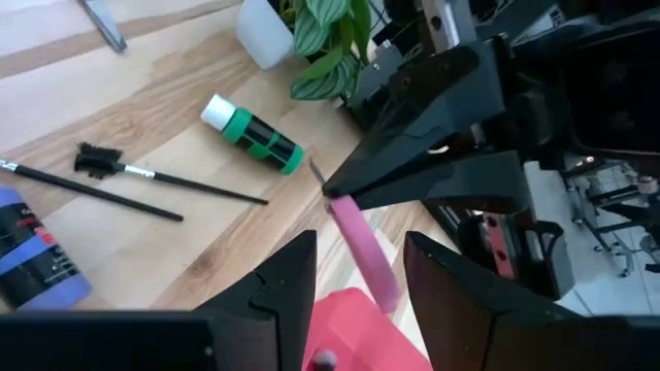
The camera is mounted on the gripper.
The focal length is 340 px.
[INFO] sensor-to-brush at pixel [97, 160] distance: 23.9cm
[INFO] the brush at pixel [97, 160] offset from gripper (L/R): left by 17.9cm
